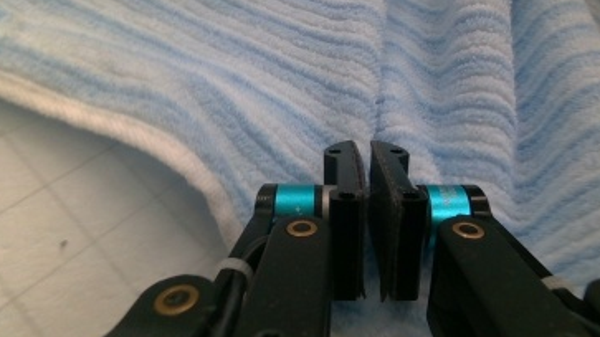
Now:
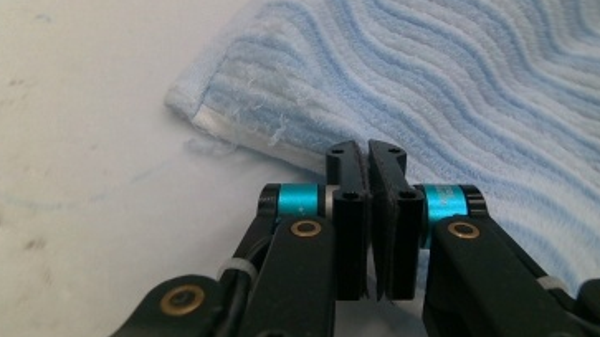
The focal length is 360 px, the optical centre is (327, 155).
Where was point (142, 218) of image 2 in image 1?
out of view
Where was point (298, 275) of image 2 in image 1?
on the gripper
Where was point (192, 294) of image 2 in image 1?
on the gripper
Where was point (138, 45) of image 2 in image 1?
out of view
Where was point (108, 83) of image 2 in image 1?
out of view
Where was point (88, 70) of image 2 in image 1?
out of view
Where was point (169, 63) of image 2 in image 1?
out of view
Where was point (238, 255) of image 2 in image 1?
on the gripper
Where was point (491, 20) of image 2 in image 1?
out of view
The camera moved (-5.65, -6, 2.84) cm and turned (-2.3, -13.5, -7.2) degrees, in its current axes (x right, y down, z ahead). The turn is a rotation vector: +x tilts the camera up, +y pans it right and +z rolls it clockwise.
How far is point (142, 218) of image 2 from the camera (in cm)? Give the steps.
In image 1: out of view, so can't triangulate
Depth: about 10.8 cm
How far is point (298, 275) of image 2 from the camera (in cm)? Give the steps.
In image 1: it moves with the camera, so can't triangulate
Depth: about 5.9 cm
